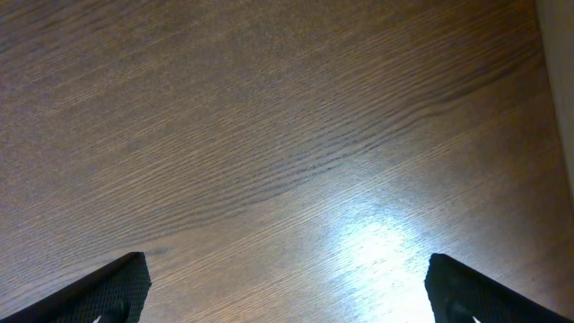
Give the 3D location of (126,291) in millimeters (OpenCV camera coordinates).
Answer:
(-45, 37, 83)

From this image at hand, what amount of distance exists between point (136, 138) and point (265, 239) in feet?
0.438

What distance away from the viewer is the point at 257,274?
26.4 centimetres

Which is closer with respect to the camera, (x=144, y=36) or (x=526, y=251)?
(x=144, y=36)

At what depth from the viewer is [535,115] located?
0.875 feet

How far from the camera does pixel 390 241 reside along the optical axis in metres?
0.275

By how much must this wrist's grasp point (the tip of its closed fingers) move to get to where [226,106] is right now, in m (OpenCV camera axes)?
(-0.045, -0.077, 0.132)

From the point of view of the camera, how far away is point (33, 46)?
19.9 cm

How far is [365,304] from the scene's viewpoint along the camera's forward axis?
28.7 cm

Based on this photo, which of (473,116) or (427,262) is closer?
(473,116)

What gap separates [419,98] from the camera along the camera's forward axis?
0.247 metres

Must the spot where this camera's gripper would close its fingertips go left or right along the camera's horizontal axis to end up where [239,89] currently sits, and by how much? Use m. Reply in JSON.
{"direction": "left", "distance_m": 0.034}

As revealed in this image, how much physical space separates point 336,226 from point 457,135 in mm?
136

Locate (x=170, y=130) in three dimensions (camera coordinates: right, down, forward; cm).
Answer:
(-8.8, -2.3, 22.5)

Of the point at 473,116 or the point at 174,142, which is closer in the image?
the point at 174,142

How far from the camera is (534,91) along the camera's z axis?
261 mm

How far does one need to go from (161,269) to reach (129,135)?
11.7 cm

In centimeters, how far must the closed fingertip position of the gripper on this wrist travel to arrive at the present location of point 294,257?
17.8

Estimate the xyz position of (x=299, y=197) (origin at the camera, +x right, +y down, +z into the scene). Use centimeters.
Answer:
(1.3, 3.2, 25.2)

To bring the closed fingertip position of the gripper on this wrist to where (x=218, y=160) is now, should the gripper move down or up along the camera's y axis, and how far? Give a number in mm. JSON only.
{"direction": "up", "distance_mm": 35}

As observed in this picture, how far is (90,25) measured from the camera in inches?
7.92

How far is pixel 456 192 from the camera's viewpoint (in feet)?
0.897

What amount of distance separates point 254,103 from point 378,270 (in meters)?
0.196

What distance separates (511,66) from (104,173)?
353 millimetres

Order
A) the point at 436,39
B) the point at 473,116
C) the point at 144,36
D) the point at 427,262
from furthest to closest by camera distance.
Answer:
the point at 427,262 > the point at 473,116 > the point at 436,39 > the point at 144,36

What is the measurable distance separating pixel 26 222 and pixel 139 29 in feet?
0.571

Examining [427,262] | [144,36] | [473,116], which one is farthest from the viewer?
[427,262]
